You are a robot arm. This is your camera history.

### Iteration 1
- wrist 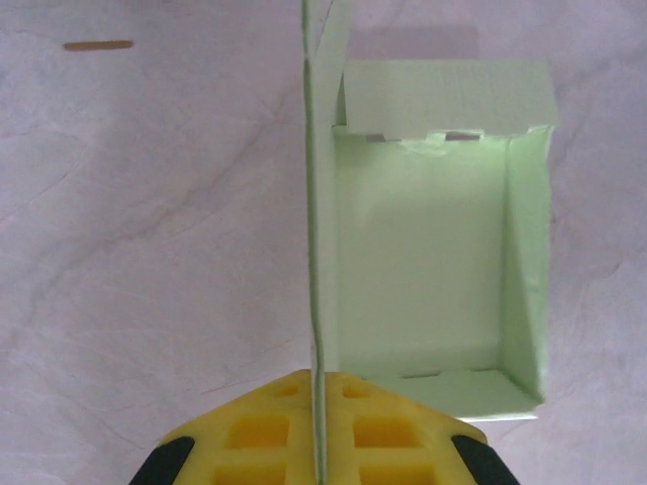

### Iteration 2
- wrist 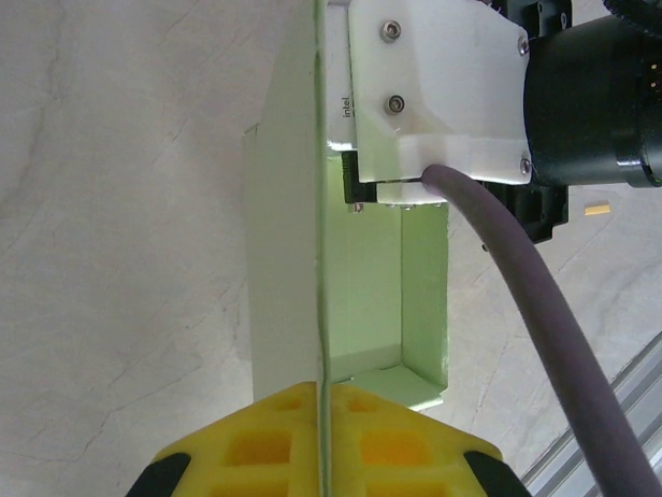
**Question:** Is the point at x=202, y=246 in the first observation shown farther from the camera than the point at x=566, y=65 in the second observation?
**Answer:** Yes


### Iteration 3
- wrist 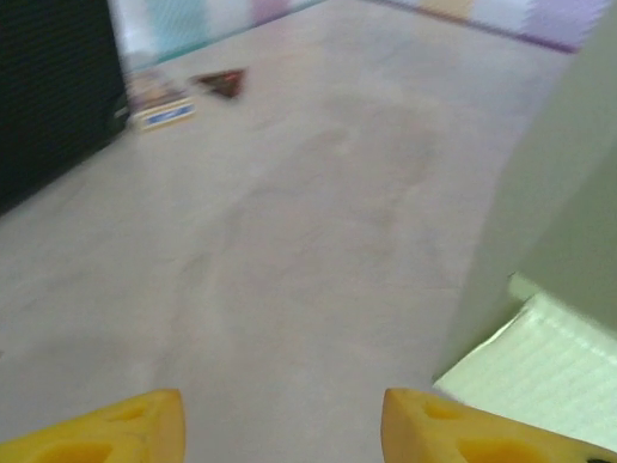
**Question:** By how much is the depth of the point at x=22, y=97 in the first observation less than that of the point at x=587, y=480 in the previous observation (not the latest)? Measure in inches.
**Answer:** 3.1 in

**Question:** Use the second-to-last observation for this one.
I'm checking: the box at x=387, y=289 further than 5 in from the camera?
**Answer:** Yes

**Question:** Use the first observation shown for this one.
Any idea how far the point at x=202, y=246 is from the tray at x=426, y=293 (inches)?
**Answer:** 5.4 in

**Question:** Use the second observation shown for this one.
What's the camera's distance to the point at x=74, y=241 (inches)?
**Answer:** 9.6 in

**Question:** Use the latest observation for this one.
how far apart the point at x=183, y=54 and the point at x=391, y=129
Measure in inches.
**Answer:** 12.2 in

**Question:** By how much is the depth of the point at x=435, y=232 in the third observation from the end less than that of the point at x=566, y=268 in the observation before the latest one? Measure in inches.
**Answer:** 2.8 in

